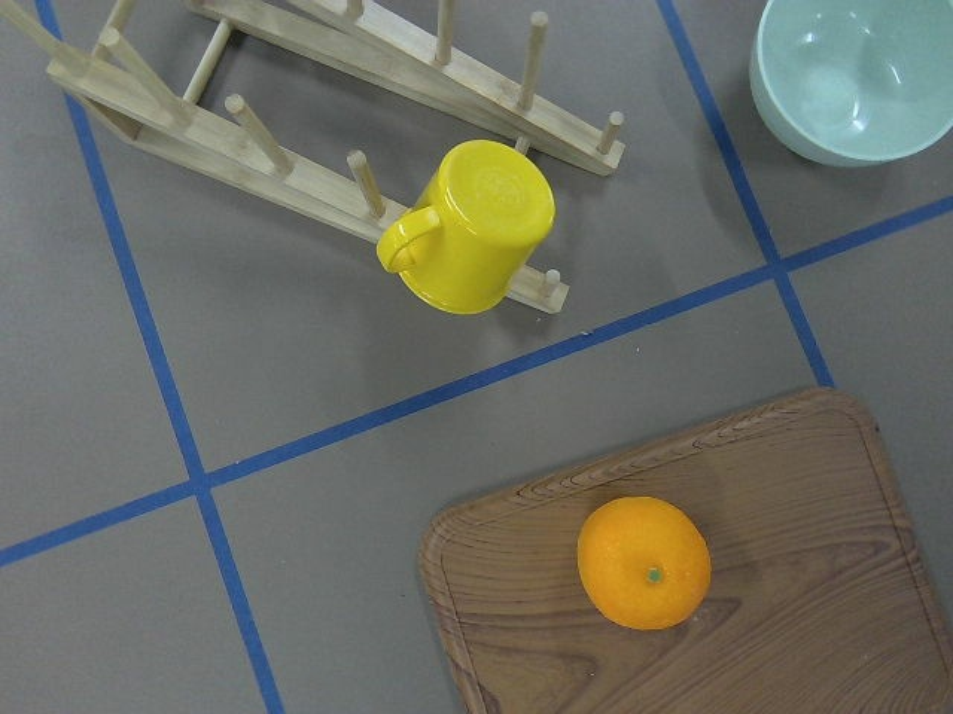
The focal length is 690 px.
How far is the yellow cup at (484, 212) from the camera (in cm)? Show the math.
Actual size ≈ 9.3 cm
Opposite edges: (419, 295), (527, 160)
Apparent size = √((527 - 419)² + (295 - 160)²) = 173 px
Depth = focal length × actual size / apparent size = 690 × 9.3 / 173 = 37.1 cm
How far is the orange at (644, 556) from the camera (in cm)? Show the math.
Actual size ≈ 7.1 cm
Opposite edges: (644, 497), (644, 628)
Apparent size = 628 - 497 = 131 px
Depth = focal length × actual size / apparent size = 690 × 7.1 / 131 = 37.4 cm
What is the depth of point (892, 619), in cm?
42.7
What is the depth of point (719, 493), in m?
0.43
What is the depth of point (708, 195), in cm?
46.3
